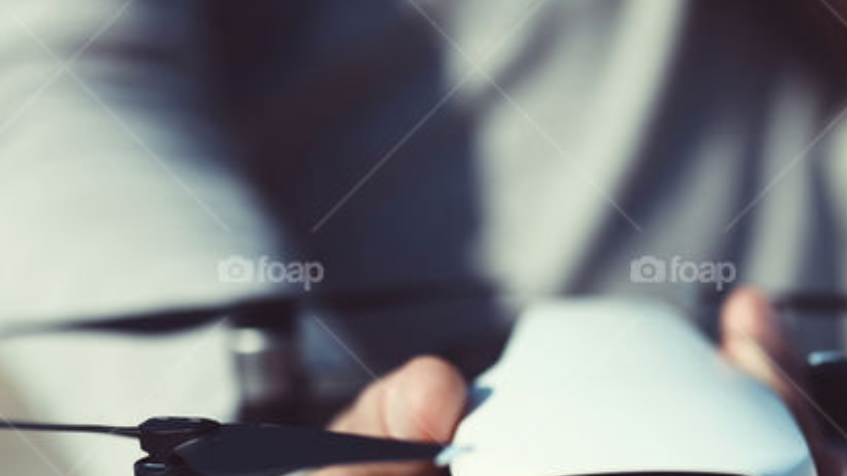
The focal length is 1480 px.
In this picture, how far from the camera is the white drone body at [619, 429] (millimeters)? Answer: 256 millimeters.
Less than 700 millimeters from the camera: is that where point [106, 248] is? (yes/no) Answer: Yes.
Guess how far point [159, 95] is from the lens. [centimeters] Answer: 36.9 centimeters.
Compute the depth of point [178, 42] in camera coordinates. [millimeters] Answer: 376 millimeters.
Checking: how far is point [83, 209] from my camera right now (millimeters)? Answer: 341 millimeters.
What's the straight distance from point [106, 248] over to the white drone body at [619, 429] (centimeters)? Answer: 14.7 centimeters.
